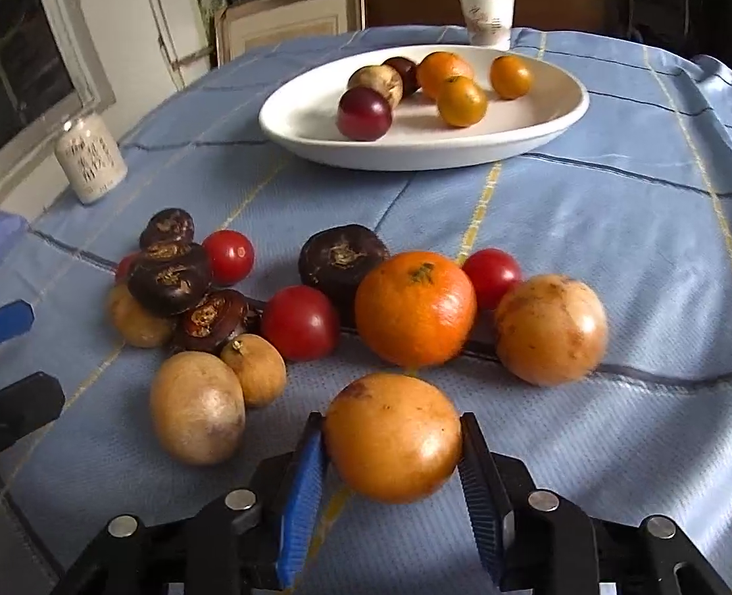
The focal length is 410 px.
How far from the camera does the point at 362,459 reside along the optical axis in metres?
0.103

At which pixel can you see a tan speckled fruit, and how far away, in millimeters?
(551, 330), 126 millimeters

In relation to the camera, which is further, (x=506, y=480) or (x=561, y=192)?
(x=561, y=192)

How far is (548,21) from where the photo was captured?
962 millimetres

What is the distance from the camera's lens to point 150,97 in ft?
4.119

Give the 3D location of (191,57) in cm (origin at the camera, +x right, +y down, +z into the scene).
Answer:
(-73.0, -99.3, 135.1)

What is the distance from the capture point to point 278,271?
216 millimetres

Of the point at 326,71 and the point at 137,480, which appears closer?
the point at 137,480

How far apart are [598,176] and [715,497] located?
20.7cm

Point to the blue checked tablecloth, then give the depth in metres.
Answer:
[654,241], 0.182 metres

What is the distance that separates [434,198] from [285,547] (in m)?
0.205

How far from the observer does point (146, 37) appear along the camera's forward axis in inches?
44.57

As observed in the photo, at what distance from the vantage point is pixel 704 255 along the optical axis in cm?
16.8

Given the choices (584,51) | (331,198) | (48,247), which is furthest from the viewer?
(584,51)

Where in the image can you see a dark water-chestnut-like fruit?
(342, 262)

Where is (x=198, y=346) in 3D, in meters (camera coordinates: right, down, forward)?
(-0.072, 0.020, 0.164)

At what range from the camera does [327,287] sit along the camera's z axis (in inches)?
6.83

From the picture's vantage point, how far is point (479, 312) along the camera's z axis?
0.549 feet

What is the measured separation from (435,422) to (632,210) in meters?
0.189

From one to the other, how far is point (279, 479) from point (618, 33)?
55.56 inches

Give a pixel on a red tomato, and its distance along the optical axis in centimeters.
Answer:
(298, 322), 15.7 centimeters
